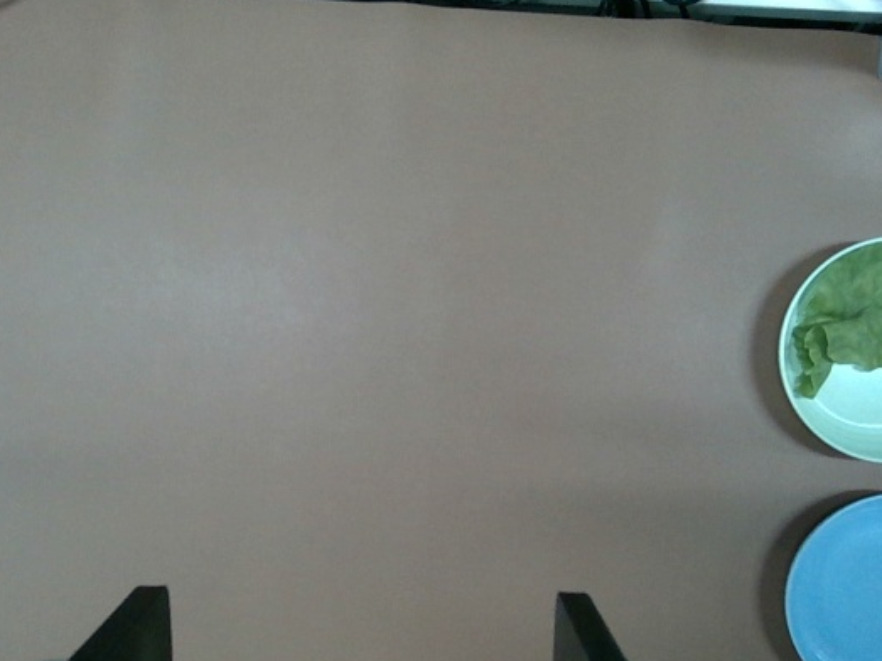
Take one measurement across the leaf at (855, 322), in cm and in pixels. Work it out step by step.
Physical size ≈ 9.9 cm
Endpoints: (833, 264), (873, 368)
Apparent size = √((873 - 833)² + (368 - 264)²) = 111 px
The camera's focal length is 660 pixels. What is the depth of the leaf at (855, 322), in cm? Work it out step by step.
Distance = focal length · physical size / apparent size = 660 · 9.9 / 111 = 58.9 cm
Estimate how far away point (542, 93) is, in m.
0.597
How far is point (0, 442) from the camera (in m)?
0.631
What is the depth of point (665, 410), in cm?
60.2
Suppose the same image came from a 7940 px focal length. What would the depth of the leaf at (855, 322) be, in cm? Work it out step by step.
Distance = focal length · physical size / apparent size = 7940 · 9.9 / 111 = 708.2 cm
